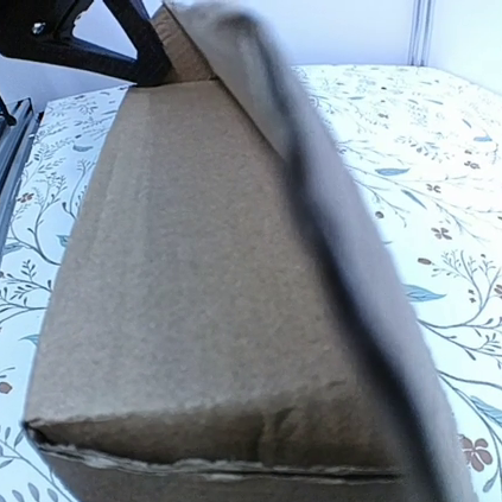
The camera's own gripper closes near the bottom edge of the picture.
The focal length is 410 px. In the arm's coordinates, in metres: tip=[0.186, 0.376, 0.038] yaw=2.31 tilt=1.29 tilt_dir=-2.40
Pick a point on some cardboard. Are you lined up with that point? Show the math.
Cardboard: pixel (201, 408)
Going straight down, the gripper lands at: (240, 490)
Gap right in the image ≈ -0.002 m
Gap up in the image ≈ -0.011 m, after correcting for the viewing angle (in raw pixels, the point is above the landing spot)
Image right, in the arm's axes = (cos(yaw), sin(yaw)) = (cos(2.31), sin(2.31)) = (-0.674, 0.739)
Image up, in the arm's axes = (-sin(yaw), cos(yaw)) = (-0.739, -0.674)
Move = gap right × image right + gap up × image up = -0.002 × (-0.674, 0.739) + (-0.011) × (-0.739, -0.674) = (0.009, 0.006) m
Goal = tip + move = (0.186, 0.376) + (0.009, 0.006) = (0.195, 0.382) m
Length of the move = √(0.009² + 0.006²) = 0.011 m
Lined up (within 0.02 m)? 0.011 < 0.02, so yes
